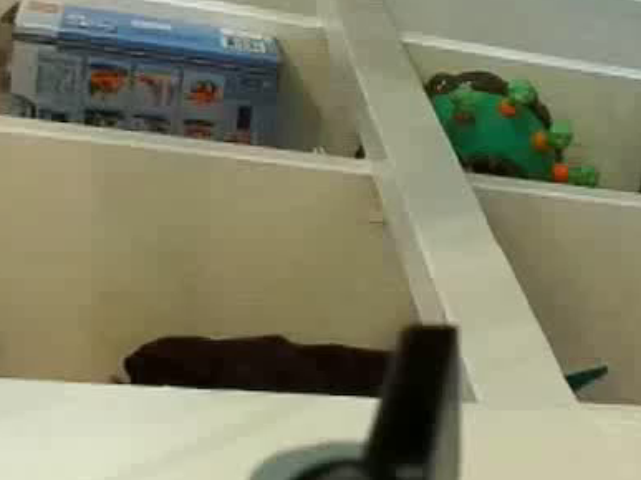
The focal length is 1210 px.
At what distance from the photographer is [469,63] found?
102.8cm

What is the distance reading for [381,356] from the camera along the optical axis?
814mm

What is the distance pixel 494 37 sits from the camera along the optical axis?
1.315 metres

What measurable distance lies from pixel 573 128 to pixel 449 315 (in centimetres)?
54.4

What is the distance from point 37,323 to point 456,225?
11.11 inches

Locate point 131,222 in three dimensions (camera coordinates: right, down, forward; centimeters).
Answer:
(-10.8, -1.0, 75.5)

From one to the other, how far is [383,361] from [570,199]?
0.537ft

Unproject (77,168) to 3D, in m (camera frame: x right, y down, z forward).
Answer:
(-0.136, -0.041, 0.737)

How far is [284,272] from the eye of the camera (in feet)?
2.561

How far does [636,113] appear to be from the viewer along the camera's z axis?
1055mm

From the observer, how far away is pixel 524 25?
4.304 ft

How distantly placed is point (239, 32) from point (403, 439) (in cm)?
88.7

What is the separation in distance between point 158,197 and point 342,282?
0.413 feet

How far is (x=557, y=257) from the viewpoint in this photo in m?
0.803

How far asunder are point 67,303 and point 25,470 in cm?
41.0

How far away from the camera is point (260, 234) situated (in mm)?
767

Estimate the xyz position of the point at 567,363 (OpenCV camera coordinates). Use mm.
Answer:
(174, 88, 847)

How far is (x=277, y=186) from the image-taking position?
2.474ft
